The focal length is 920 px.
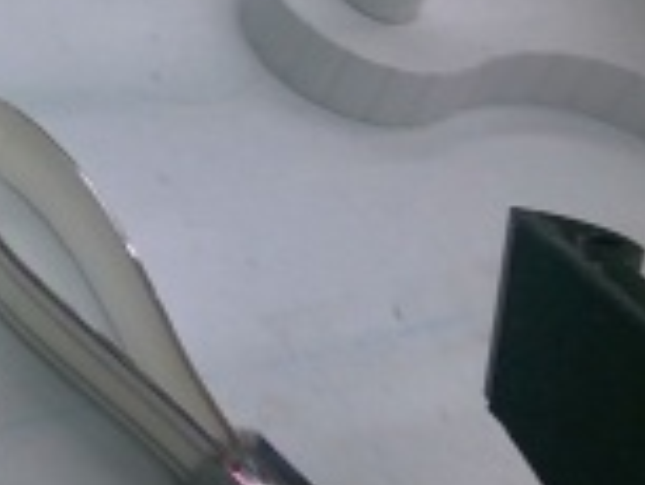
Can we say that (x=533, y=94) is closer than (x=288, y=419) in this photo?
No

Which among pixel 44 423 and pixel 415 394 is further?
pixel 415 394

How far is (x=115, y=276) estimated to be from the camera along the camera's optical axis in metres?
0.16

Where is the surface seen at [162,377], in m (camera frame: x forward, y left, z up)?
(0.142, 0.025, -0.021)

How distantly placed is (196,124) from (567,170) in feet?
0.29

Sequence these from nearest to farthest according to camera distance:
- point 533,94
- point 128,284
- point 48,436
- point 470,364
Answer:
point 48,436 → point 128,284 → point 470,364 → point 533,94

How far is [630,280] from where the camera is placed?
9.5 centimetres

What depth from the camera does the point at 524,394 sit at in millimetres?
111

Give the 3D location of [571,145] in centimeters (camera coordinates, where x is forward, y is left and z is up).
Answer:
(23.1, -5.7, 2.3)

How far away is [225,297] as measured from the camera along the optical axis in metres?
0.16

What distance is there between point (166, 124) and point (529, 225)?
0.10 metres

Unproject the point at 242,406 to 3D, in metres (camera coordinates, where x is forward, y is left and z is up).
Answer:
(0.152, 0.014, -0.027)

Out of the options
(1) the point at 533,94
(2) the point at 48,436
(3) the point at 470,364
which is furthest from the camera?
(1) the point at 533,94

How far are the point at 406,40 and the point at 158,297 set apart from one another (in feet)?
0.29

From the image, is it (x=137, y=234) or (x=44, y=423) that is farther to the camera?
(x=137, y=234)

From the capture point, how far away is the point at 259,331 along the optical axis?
16.3 cm

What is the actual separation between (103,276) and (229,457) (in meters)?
0.04

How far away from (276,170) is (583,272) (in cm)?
9.9

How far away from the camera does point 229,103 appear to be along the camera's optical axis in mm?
196

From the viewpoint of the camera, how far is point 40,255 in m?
0.15

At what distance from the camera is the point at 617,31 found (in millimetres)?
242

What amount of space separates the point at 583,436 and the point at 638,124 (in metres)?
0.16

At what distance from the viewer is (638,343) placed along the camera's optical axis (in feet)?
0.29
